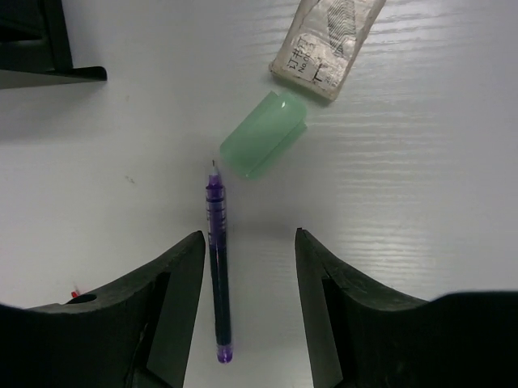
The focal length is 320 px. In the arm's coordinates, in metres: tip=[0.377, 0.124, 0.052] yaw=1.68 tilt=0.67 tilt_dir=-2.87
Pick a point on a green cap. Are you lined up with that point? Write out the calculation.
Green cap: pixel (269, 131)
Spot straight below the gripper: (257, 220)
Gap right in the image ~ 0.008 m
Gap up in the image ~ 0.048 m
Image right, in the arm's axes = (cos(yaw), sin(yaw)) = (cos(1.68), sin(1.68)) = (-0.109, 0.994)
Image up, in the arm's axes = (-sin(yaw), cos(yaw)) = (-0.994, -0.109)
Move = gap right * image right + gap up * image up = 0.008 * (-0.109, 0.994) + 0.048 * (-0.994, -0.109) = (-0.049, 0.003) m
Goal = tip + move = (0.377, 0.124) + (-0.049, 0.003) = (0.328, 0.127) m
Distance to move = sqrt((-0.049)**2 + 0.003**2) = 0.049 m
Lined up (within 0.02 m)? 0.049 >= 0.02, so no
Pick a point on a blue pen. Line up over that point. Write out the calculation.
Blue pen: pixel (214, 190)
Spot straight below the gripper: (257, 220)
Gap right in the image ~ -0.021 m
Gap up in the image ~ 0.018 m
Image right, in the arm's axes = (cos(yaw), sin(yaw)) = (cos(1.68), sin(1.68)) = (-0.109, 0.994)
Image up, in the arm's axes = (-sin(yaw), cos(yaw)) = (-0.994, -0.109)
Move = gap right * image right + gap up * image up = -0.021 * (-0.109, 0.994) + 0.018 * (-0.994, -0.109) = (-0.016, -0.023) m
Goal = tip + move = (0.377, 0.124) + (-0.016, -0.023) = (0.361, 0.101) m
Distance to move = sqrt((-0.016)**2 + (-0.023)**2) = 0.028 m
Already lined up (within 0.02 m)? 0.028 >= 0.02, so no
